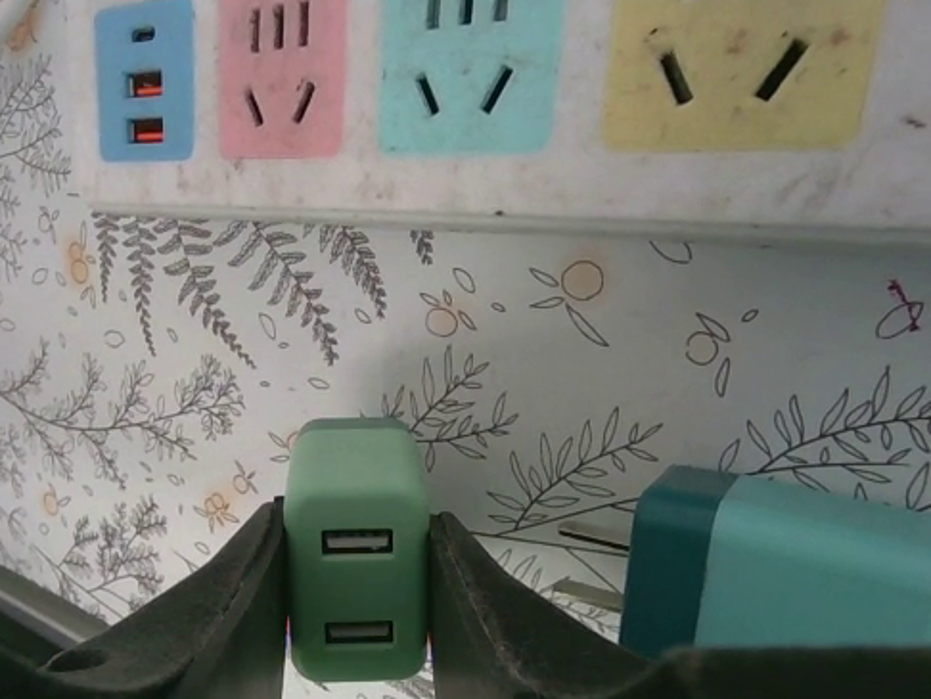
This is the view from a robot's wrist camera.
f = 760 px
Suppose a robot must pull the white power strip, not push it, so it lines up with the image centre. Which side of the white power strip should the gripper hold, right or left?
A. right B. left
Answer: B. left
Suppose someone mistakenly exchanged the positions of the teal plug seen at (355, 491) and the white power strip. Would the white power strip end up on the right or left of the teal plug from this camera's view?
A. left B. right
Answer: A. left
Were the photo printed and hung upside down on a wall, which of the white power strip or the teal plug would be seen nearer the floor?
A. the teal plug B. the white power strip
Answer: B. the white power strip
